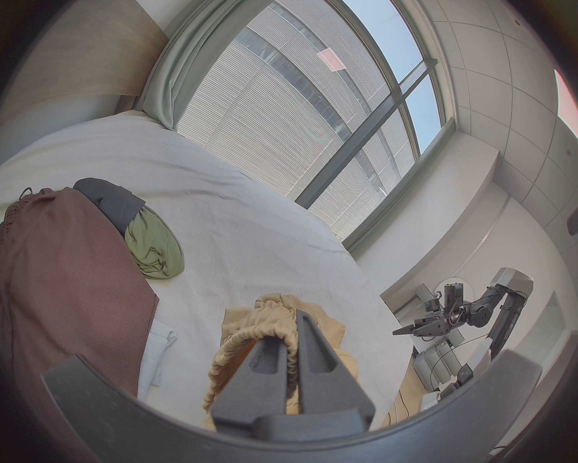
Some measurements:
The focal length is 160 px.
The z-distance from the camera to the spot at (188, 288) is ten inches.
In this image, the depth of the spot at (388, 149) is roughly sixty inches.
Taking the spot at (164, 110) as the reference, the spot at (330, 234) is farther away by thirty-three inches.
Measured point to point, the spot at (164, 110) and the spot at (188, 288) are forty inches apart.
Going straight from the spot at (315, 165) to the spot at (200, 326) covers sixty-one inches.
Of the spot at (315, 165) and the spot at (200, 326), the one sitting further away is the spot at (315, 165).
